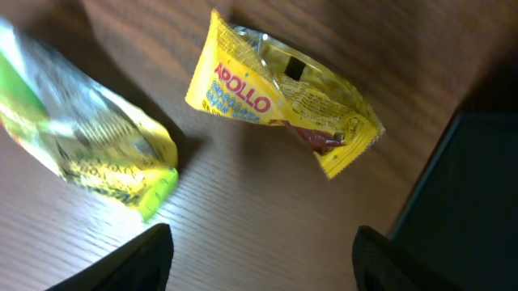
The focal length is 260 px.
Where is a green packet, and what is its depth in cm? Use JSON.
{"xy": [94, 138], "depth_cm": 13.7}
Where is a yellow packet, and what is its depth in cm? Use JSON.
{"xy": [261, 85], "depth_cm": 12.6}
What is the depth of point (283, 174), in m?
0.173
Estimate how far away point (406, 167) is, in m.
0.181
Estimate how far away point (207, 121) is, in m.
0.163
